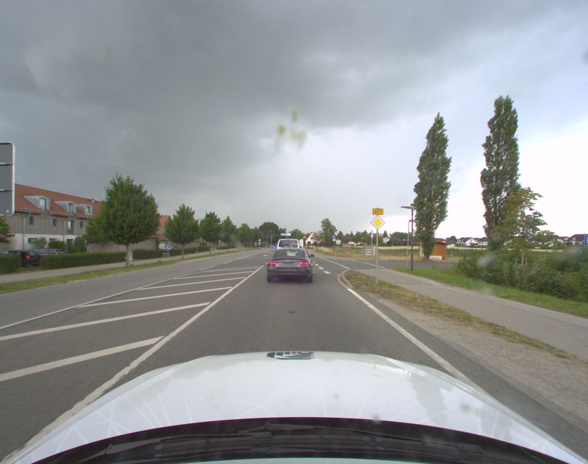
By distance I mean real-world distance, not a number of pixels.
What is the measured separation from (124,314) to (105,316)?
0.36m

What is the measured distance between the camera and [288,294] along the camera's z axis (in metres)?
8.63

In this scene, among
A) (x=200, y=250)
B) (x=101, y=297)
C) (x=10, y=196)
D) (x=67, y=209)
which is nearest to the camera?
(x=101, y=297)

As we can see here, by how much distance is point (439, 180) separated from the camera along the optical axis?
2979 cm

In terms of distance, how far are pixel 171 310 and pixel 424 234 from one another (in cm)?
2946

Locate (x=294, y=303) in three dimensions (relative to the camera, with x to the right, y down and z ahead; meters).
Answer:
(-0.01, 1.82, 7.37)

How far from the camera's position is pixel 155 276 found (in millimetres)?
14064

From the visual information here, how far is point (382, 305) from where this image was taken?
7063mm

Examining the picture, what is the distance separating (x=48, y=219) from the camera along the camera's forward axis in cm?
4059

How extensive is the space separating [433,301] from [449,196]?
2604 cm

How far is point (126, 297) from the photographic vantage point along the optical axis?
8.25 meters

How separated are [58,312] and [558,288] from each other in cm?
1772

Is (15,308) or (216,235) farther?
(216,235)

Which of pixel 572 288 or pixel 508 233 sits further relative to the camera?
pixel 508 233

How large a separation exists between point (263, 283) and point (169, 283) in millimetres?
3701

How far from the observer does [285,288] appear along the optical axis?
9962 millimetres

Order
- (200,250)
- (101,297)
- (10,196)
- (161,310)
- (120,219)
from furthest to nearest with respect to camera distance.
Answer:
(200,250) > (120,219) > (10,196) > (101,297) > (161,310)

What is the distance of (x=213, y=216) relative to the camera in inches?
1862

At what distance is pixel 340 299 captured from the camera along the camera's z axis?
7.82 meters

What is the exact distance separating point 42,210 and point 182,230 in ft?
76.0

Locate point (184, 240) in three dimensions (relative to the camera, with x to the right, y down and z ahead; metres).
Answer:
(-13.52, 1.10, 35.15)

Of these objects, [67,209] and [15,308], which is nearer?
[15,308]

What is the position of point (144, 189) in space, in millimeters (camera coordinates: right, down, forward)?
(-12581, -3453, 24052)
